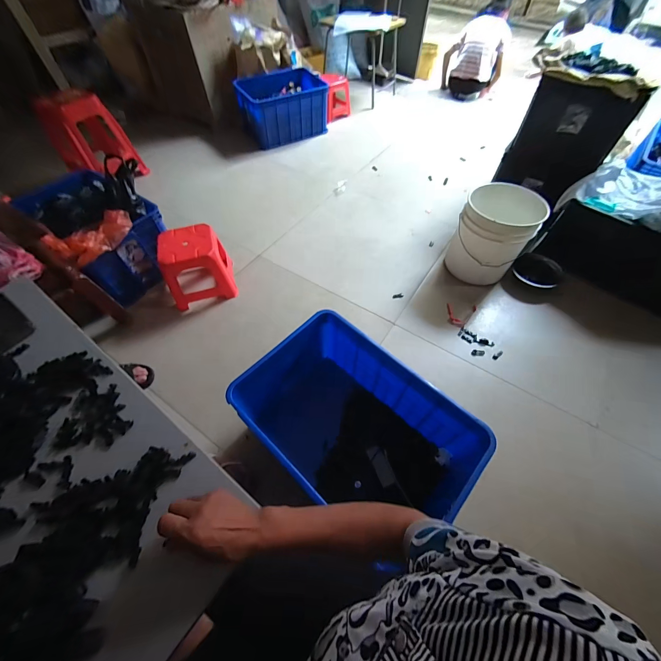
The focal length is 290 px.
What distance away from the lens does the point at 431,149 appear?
7.693ft

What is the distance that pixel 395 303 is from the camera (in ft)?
4.452

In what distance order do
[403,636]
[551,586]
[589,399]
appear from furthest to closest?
1. [589,399]
2. [403,636]
3. [551,586]

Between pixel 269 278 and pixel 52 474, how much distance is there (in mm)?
1065

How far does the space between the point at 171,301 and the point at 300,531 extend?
52.73 inches

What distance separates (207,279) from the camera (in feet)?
4.451

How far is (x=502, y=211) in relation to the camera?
3.959ft

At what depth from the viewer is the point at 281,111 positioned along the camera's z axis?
7.006ft

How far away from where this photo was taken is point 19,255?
3.319 feet

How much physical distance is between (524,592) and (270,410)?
82.5 cm

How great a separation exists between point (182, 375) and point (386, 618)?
117.4 cm

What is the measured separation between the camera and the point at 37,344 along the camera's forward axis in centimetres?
58.5

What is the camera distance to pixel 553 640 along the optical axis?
152 mm

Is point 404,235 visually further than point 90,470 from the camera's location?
Yes

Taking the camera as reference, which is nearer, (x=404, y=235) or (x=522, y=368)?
(x=522, y=368)

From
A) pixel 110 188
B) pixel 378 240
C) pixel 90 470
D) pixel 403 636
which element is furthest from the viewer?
pixel 378 240

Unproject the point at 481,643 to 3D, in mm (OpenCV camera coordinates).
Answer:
(90, 186, 170)

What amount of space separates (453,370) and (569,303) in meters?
0.699

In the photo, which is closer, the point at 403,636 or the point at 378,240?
the point at 403,636

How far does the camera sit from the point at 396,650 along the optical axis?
0.197 m

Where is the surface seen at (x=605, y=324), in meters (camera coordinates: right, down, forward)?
(1.146, -0.026, 1.192)

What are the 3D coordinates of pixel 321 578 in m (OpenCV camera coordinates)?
(-0.013, 0.359, 0.413)

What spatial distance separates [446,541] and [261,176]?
2211 mm
